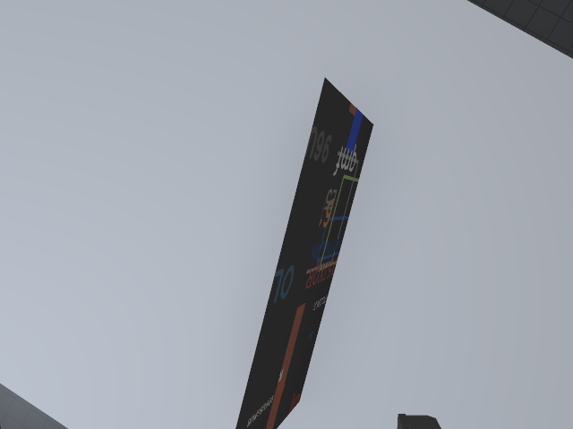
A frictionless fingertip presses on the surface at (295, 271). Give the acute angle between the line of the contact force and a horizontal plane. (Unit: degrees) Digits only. 14
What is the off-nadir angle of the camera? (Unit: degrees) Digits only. 8
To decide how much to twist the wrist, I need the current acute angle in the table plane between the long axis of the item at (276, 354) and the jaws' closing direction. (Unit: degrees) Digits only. 75
